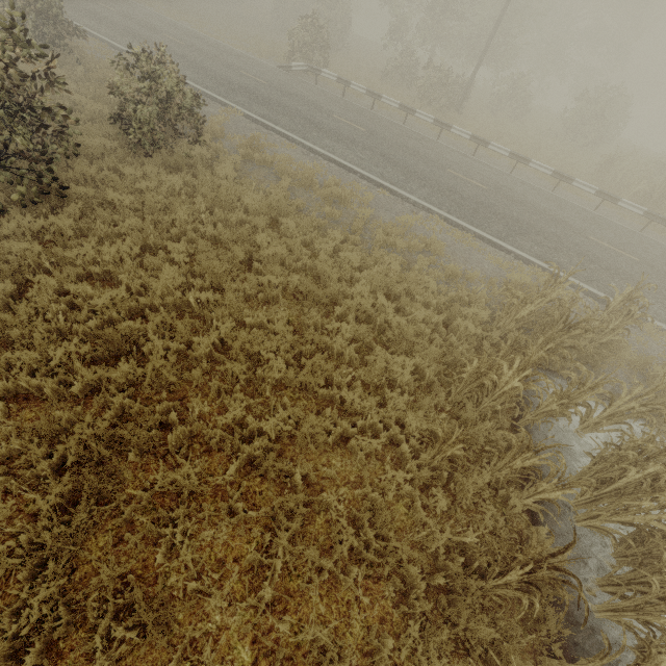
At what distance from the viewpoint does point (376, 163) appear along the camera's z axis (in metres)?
12.5

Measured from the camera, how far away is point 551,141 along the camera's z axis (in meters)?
21.6

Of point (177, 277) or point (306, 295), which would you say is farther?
point (306, 295)

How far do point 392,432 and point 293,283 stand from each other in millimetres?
3707

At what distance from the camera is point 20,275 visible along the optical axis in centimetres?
587

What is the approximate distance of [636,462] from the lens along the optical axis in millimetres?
4914

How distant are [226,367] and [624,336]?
32.3ft

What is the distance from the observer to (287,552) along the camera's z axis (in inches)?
153

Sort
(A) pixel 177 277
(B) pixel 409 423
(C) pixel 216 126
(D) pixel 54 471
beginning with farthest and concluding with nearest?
1. (C) pixel 216 126
2. (A) pixel 177 277
3. (B) pixel 409 423
4. (D) pixel 54 471

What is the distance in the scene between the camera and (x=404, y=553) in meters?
4.17

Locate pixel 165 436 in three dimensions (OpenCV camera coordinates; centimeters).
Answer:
(-242, 150, 483)

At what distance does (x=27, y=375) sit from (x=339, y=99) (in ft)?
61.5

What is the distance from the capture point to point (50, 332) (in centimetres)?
534

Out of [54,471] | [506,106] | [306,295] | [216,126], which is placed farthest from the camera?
[506,106]

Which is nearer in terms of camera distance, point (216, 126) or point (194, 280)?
point (194, 280)

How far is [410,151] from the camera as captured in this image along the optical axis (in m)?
14.1

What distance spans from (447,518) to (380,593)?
4.75 ft

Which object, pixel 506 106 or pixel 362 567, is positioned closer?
pixel 362 567

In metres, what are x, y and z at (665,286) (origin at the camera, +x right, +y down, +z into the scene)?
(10.79, -1.50, 10.80)

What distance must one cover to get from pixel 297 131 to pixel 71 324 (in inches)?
440

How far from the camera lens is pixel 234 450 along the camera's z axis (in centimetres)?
486

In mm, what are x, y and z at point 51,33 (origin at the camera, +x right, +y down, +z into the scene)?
(-10157, -10795, 12016)
